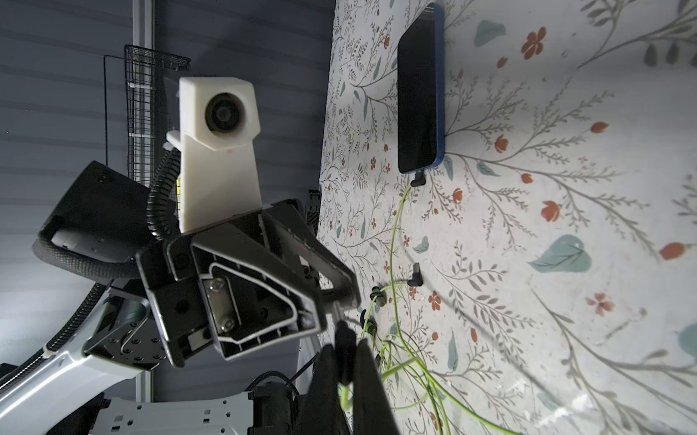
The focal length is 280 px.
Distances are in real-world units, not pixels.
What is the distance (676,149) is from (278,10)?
27.96 inches

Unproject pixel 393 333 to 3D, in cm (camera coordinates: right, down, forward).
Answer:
(5.1, 12.2, 33.0)

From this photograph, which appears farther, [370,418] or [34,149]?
[34,149]

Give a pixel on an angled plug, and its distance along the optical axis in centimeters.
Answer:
(417,179), 28.0 centimeters

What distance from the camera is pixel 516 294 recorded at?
0.18m

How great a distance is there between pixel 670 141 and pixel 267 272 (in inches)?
7.22

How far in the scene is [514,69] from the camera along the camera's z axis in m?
0.18

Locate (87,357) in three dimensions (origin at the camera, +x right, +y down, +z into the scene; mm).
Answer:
(-211, 105, 234)

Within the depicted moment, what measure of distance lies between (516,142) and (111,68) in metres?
0.68

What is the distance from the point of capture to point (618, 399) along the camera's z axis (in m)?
0.14

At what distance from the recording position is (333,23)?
0.59 m

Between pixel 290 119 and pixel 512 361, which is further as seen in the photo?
pixel 290 119

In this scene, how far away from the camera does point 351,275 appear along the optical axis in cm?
13.2

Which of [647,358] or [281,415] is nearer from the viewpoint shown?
[647,358]

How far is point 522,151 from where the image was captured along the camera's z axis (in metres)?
0.18

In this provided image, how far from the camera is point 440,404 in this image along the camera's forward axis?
9.93 inches

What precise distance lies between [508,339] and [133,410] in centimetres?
47.9

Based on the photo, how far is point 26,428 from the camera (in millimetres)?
267
